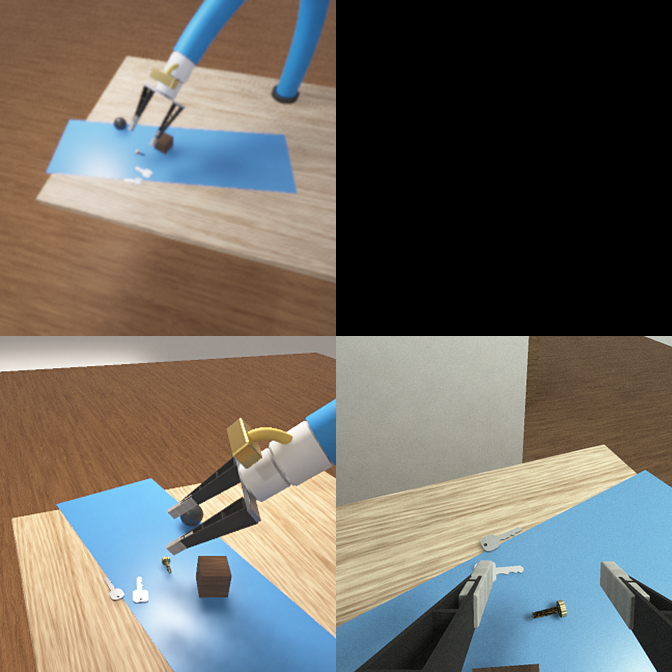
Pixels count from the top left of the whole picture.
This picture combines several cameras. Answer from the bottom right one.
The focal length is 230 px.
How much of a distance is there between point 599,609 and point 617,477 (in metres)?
0.201

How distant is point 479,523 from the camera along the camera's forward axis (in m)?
0.282

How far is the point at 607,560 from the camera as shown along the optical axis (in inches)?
9.59

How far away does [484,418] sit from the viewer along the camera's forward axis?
67.6cm

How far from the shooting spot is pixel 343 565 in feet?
0.823

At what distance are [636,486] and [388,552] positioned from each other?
32.5cm

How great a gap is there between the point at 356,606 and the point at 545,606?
0.557 feet

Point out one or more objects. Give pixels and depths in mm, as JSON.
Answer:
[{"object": "bolt", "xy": [551, 611], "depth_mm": 203}, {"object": "key", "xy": [496, 540], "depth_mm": 261}]

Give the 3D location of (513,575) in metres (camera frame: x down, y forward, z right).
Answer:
(0.072, 0.237, 0.012)

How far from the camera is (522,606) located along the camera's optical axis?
21.6 centimetres

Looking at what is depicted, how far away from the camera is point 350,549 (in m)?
0.263

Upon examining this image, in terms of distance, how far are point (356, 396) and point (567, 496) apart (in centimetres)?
51.6

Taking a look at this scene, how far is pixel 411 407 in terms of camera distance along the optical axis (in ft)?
1.948

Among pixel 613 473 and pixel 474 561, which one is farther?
pixel 613 473

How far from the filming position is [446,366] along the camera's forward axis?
0.555 m
